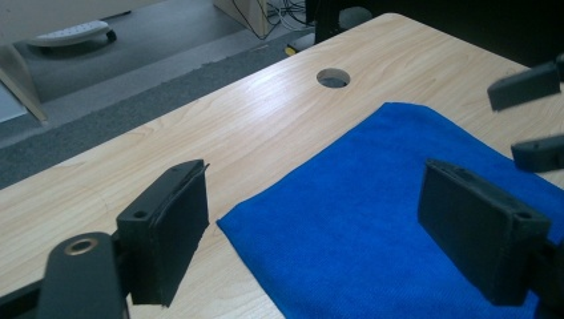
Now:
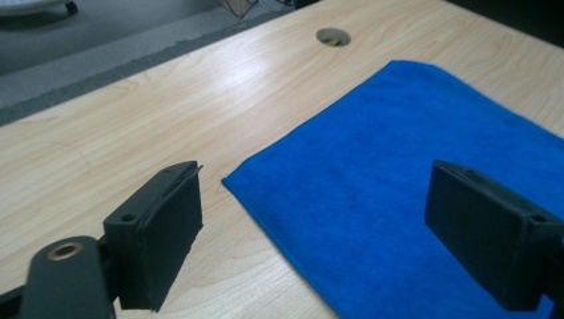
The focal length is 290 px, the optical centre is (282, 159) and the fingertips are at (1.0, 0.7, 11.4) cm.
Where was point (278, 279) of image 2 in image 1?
out of view
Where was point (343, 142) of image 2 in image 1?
[331, 188]
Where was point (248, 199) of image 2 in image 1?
[236, 241]
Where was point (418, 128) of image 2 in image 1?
[405, 173]
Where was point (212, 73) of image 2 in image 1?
[217, 118]
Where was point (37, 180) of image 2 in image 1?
[65, 220]
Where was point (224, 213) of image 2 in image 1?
[216, 255]
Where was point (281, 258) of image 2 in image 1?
[264, 299]
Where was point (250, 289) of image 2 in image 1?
out of view
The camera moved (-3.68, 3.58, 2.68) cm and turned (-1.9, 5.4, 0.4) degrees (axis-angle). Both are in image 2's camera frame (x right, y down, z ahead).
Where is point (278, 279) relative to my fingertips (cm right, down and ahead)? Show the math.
Same point in image 1: out of view, so can't triangulate
Estimated depth ≈ 20.1 cm
Right of the camera = (x - centre x) · depth / focal length = (278 - 282) · 20.1 / 290 = -0.3 cm
Down from the camera = (y - centre y) · depth / focal length = (279 - 159) · 20.1 / 290 = 8.3 cm
Offset = (right, down, depth) - fingertips = (-0.3, 8.3, 20.1) - (1.0, 0.7, 11.4) = (-1.3, 7.6, 8.7) cm
Is that point where the fingertips would close? no
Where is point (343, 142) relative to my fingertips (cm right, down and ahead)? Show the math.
Same point in image 1: (331, 188)
Lens distortion: small
Without the rotation = (331, 188) rotated by (1.9, -5.4, -0.4) degrees = (303, 178)
Disparity in x = 303 - 343 = -40 px
Pixels from centre = 303 - 282 = 21 px
Depth = (focal length · move right - pixels from centre · move ahead) / disparity = (290 · (-3.68) - 21 · 2.68) / (-40) = (-1067.2 - 56.28) / (-40) = -1123.48 / (-40) = 28.1 cm
Right of the camera = (x - centre x) · depth / focal length = (343 - 282) · 28.1 / 290 = 5.9 cm
Down from the camera = (y - centre y) · depth / focal length = (142 - 159) · 28.1 / 290 = -1.6 cm
Offset = (right, down, depth) - fingertips = (5.9, -1.6, 28.1) - (1.0, 0.7, 11.4) = (4.9, -2.3, 16.7) cm
Is that point where the fingertips would close? no
